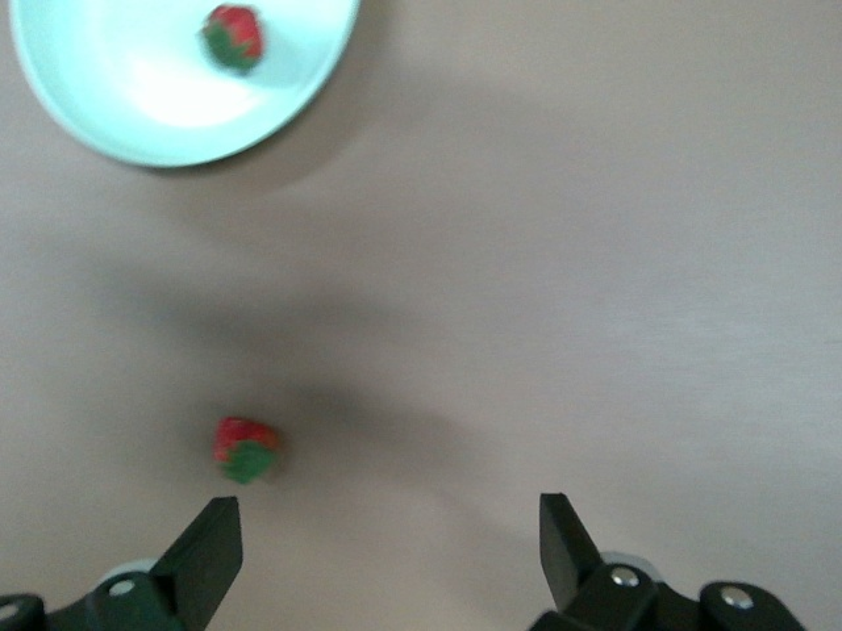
### Does the pale green plate seen at 133,92 lie left or right of the jaws? Return JSON.
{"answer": "left"}

